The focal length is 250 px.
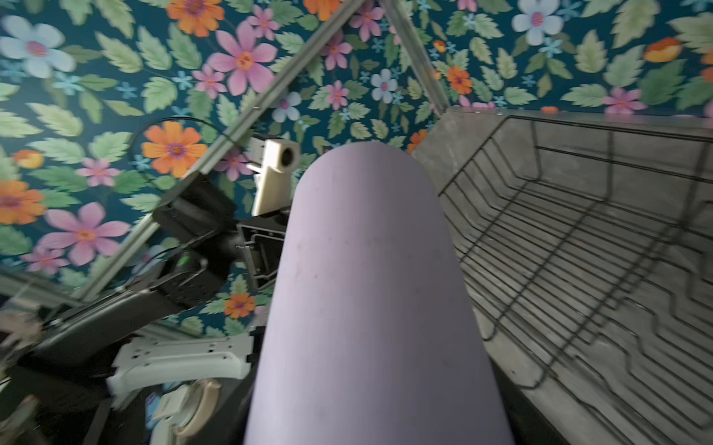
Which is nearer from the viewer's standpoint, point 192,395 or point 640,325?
point 640,325

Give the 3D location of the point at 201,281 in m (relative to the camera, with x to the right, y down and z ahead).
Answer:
(-0.220, 0.080, 0.318)

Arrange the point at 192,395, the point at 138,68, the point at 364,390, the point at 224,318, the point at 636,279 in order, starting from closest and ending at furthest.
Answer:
the point at 364,390
the point at 636,279
the point at 138,68
the point at 192,395
the point at 224,318

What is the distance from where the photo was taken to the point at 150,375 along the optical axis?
15.40 inches

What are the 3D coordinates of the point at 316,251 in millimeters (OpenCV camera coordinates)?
(-18, 11, 79)

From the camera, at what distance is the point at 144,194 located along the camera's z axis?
1.925 feet

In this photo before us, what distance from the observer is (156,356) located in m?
0.403

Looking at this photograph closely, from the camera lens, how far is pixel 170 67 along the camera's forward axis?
0.537 metres

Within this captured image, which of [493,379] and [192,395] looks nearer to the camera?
[493,379]

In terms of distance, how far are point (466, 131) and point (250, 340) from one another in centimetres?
69.2

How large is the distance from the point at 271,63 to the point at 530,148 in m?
0.629

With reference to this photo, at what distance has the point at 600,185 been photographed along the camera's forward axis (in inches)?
16.05

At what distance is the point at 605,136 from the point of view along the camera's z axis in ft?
1.468

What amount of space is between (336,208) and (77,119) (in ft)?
2.412

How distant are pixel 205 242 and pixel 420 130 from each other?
0.740 metres

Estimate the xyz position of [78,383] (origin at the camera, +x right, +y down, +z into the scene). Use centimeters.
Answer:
(-40.5, 21.6, 34.3)

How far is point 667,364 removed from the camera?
267mm

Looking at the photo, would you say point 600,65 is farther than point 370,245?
Yes

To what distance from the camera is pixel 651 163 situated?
15.03 inches

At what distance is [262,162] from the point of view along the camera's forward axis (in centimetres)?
27.0

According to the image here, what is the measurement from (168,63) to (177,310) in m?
0.502

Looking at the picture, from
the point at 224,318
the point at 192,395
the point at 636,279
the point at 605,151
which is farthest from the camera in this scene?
the point at 224,318

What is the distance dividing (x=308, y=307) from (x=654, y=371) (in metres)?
0.404
